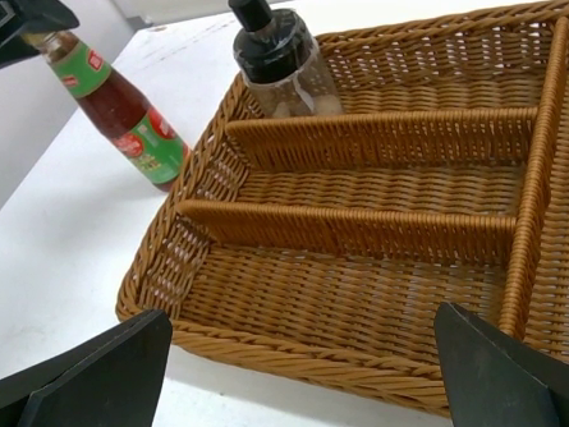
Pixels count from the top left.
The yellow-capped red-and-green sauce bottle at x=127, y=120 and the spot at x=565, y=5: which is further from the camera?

the yellow-capped red-and-green sauce bottle at x=127, y=120

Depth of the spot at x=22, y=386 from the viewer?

8.8 centimeters

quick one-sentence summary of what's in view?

A brown woven divided basket sits on a pale surface with a black-topped clear jar in one compartment, while a bottle of red sauce with green labels is tilted beside it.

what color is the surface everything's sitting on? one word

White

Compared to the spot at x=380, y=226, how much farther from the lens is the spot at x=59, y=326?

16.6 centimeters

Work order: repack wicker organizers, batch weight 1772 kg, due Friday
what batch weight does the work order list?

1772 kg

